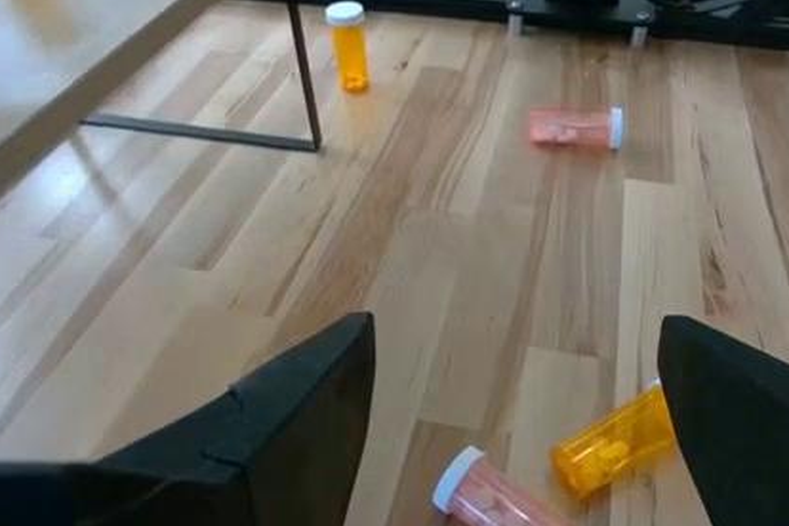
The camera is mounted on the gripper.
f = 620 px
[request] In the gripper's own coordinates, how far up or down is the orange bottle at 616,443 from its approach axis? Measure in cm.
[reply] down: 11.6
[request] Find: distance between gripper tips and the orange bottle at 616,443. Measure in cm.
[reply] 17.5
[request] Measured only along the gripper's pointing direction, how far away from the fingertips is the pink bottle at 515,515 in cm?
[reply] 9.0
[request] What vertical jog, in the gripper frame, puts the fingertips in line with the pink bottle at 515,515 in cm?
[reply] down: 12.6
